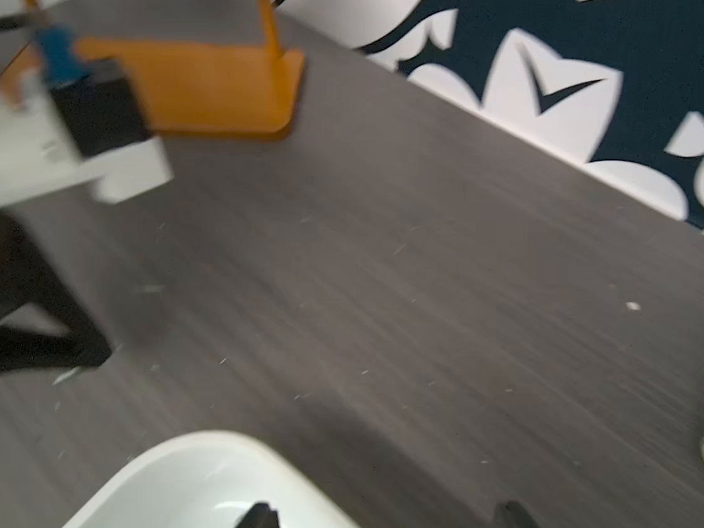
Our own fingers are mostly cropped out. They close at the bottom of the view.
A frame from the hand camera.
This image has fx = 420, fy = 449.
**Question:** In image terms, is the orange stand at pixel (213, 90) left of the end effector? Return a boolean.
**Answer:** true

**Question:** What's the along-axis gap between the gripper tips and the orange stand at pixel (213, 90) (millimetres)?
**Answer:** 393 millimetres

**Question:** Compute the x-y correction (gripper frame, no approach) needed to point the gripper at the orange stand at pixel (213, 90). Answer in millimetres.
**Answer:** 187 millimetres to the left; 58 millimetres up

